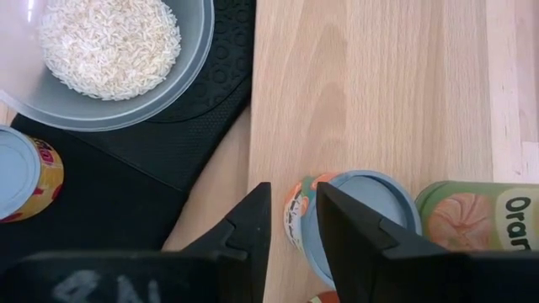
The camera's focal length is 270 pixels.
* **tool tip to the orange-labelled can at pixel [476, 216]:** 12.0 centimetres.
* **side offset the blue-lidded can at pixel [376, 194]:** 4.8 centimetres right.
